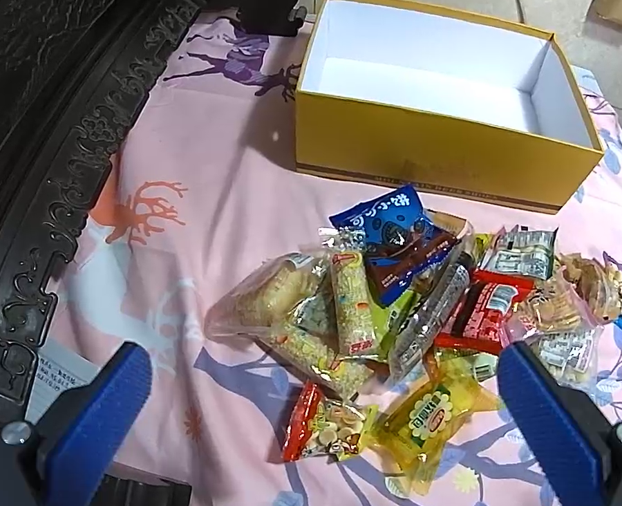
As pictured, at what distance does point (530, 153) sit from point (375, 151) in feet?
0.535

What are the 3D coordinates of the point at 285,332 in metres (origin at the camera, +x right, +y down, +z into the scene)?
(-0.023, 0.071, 0.374)

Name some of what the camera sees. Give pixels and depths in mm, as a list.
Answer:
- open yellow box (435, 157): 420 mm
- yellow packet (424, 423): 319 mm

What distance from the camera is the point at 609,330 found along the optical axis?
1.302ft

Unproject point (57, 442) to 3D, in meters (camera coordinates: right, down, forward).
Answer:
(-0.050, 0.038, 0.067)

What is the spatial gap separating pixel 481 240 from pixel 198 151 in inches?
13.63

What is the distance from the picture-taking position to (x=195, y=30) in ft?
1.998

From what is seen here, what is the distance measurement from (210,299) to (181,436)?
13.7 centimetres

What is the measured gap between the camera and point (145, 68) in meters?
0.472

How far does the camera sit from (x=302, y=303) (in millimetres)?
403

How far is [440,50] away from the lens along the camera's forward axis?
0.537 m

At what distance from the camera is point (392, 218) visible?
413mm

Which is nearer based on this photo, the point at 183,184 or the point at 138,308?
the point at 138,308

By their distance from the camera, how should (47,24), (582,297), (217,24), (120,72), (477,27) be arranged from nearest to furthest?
(47,24), (582,297), (120,72), (477,27), (217,24)

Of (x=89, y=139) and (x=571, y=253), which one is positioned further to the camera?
(x=571, y=253)

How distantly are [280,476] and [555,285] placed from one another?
31.2cm

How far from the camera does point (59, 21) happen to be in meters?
0.328

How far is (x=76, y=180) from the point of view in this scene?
382 mm
